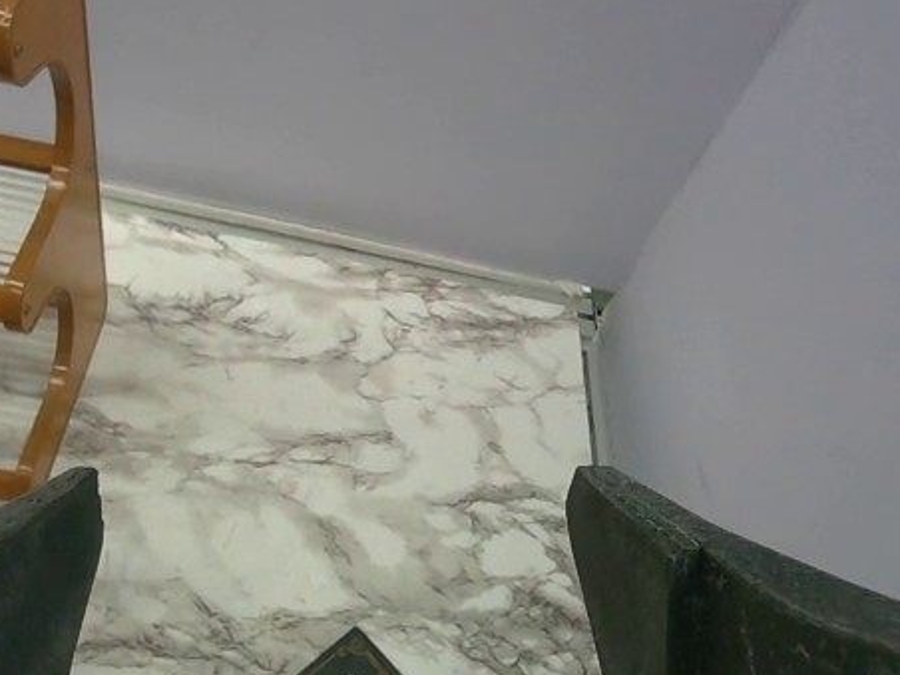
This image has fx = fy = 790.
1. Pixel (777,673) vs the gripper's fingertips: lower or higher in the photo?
lower
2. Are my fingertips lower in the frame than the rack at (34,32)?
yes
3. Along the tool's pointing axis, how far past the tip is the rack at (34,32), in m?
0.283
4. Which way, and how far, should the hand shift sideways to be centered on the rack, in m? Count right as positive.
-0.148
